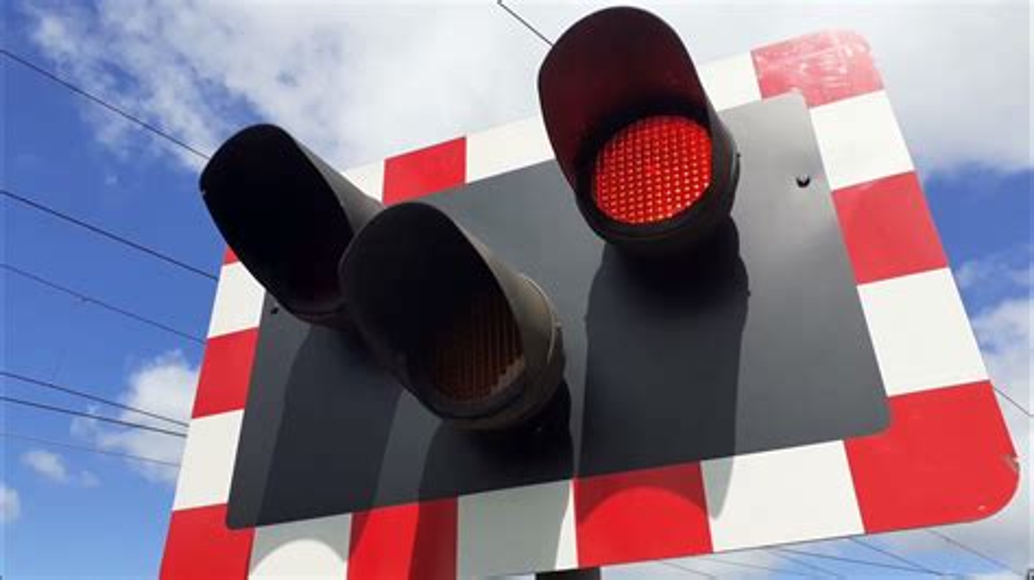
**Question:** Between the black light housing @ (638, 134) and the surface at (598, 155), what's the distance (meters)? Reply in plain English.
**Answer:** I get 0.07 m.

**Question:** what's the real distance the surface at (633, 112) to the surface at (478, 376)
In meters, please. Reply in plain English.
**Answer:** Approximately 0.45 m.

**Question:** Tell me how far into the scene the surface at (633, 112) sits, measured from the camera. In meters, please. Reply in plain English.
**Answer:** Estimated at 1.27 m.

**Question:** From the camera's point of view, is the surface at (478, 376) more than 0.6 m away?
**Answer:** yes

